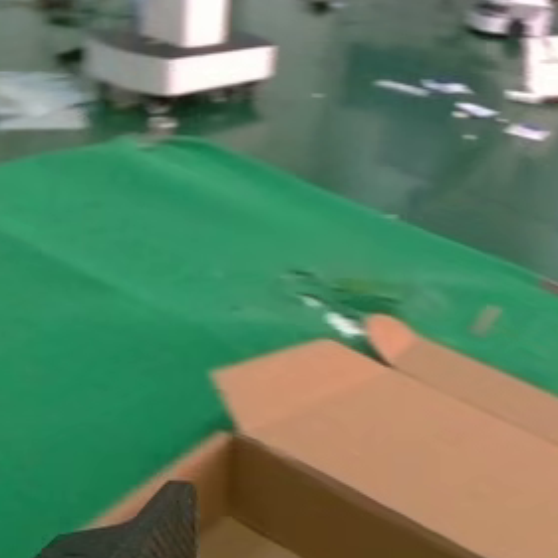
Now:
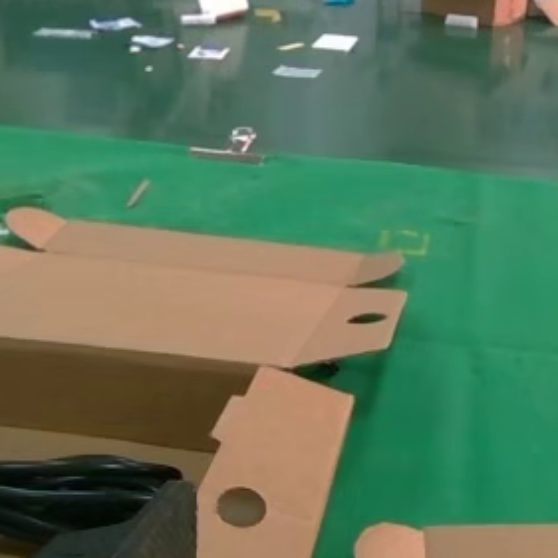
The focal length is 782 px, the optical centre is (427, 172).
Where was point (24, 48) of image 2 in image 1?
[363, 93]
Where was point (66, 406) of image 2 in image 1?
out of view
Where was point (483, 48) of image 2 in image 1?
out of view
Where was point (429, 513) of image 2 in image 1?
out of view
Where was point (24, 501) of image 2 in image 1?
out of view
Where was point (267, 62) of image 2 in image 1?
out of view
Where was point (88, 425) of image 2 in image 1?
out of view
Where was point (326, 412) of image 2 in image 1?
out of view
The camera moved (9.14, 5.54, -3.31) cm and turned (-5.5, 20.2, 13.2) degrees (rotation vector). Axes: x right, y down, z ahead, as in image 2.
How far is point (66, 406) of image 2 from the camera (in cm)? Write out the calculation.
In image 1: out of view, so can't triangulate
Depth by eye ≈ 40.8 cm
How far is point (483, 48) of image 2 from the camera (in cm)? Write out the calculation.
In image 1: out of view, so can't triangulate
Depth by eye ≈ 374.8 cm
